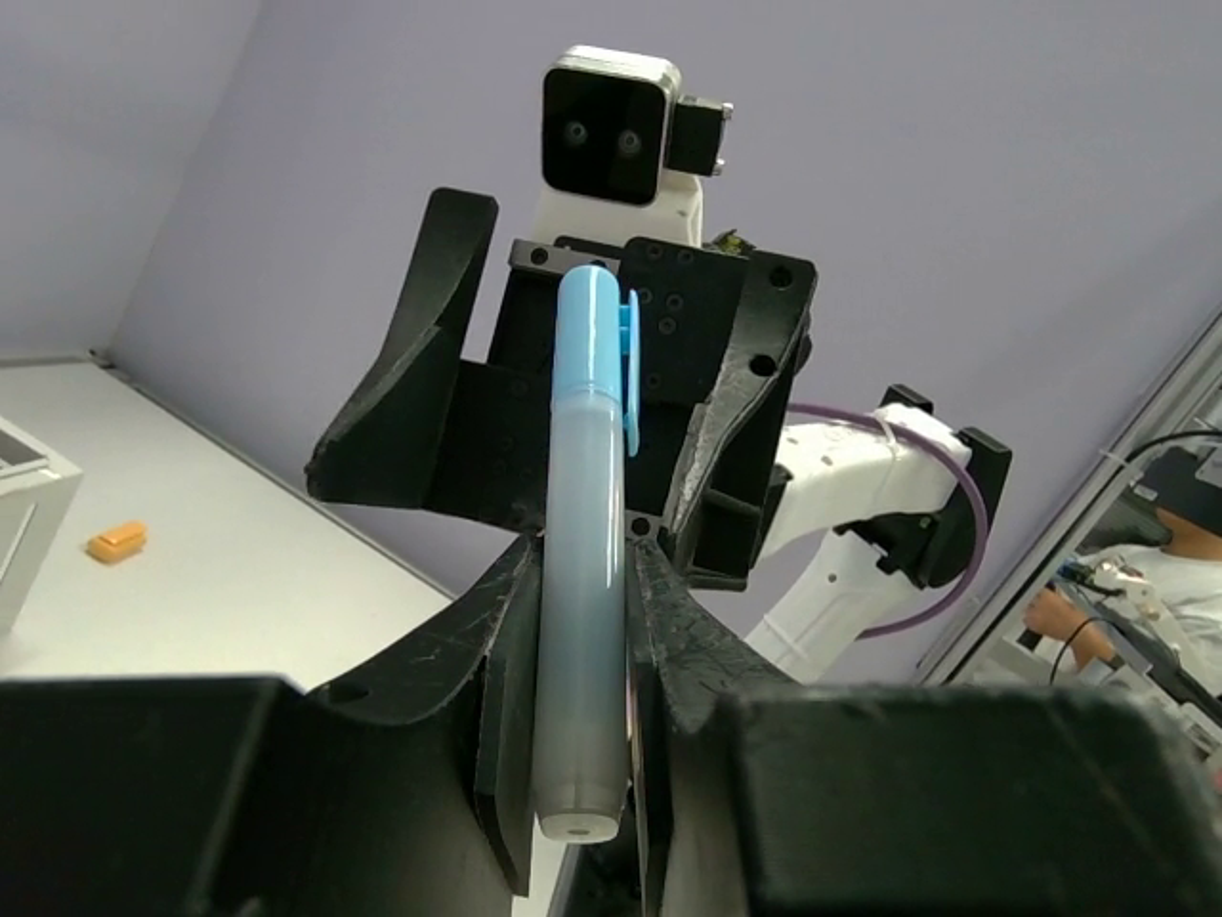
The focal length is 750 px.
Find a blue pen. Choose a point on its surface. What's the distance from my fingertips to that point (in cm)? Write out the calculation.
Where the fingertips would meet: pixel (587, 550), depth ≈ 14.9 cm
Blue pen: pixel (583, 575), depth ≈ 12.5 cm
Forward = object depth − fingertip depth = 12.5 − 14.9 = -2.4 cm
Right of the fingertips ≈ 0.0 cm
Down from the fingertips ≈ 0.2 cm
Distance = √(forward² + right² + down²) = √((-2.4)² + 0.0² + 0.2²) = 2.4 cm
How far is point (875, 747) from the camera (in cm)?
3.3
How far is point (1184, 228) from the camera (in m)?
0.704
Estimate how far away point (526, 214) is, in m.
0.789
